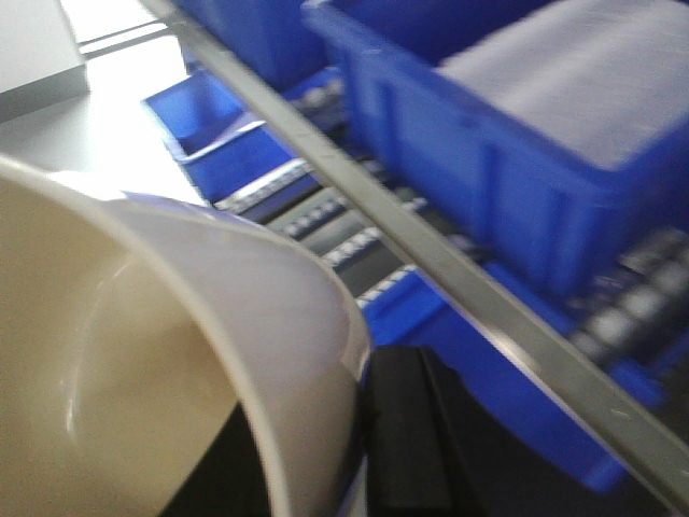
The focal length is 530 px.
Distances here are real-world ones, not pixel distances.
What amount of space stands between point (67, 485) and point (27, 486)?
0.033ft

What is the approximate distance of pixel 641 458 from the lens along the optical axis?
394 mm

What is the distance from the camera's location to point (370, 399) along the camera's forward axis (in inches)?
3.97

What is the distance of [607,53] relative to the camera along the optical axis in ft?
1.693

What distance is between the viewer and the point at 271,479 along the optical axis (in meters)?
0.070

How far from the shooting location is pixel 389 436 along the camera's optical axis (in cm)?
8.8

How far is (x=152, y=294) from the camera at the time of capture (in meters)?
0.162

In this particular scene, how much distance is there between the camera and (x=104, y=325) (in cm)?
16.2

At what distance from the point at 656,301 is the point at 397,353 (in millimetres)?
454

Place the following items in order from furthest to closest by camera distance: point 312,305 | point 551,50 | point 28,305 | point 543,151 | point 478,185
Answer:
point 551,50
point 478,185
point 543,151
point 28,305
point 312,305

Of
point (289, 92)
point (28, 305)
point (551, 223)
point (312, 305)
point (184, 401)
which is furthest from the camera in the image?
point (289, 92)

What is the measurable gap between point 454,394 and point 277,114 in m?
0.659

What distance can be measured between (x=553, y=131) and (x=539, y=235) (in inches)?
3.53

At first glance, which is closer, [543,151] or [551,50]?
[543,151]

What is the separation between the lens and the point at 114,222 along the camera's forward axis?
75 mm

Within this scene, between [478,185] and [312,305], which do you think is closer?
[312,305]

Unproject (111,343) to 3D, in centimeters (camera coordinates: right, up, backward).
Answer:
(-7.1, -3.1, -16.3)

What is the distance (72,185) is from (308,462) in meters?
0.053

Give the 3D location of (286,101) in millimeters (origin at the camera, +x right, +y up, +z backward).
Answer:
(-76, 189, -722)

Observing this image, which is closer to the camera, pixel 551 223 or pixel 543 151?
pixel 543 151

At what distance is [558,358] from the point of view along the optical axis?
43.5 centimetres

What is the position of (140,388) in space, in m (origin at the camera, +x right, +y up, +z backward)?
(-0.063, -0.046, -0.165)
